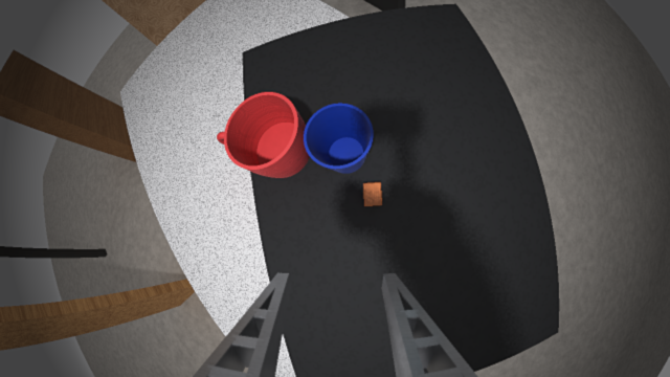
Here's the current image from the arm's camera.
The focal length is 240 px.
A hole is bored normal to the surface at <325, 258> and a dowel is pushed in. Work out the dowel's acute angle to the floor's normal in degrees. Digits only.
0
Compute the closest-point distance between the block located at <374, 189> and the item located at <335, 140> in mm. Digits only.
19
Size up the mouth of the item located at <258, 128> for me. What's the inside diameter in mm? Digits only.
88
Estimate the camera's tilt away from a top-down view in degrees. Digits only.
13
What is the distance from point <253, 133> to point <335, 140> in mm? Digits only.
116
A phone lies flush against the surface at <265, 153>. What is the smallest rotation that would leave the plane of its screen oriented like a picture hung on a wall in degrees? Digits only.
90
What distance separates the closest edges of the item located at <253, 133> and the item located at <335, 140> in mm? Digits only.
6
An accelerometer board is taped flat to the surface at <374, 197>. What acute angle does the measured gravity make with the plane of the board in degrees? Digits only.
90
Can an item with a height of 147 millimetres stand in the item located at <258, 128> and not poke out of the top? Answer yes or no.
No
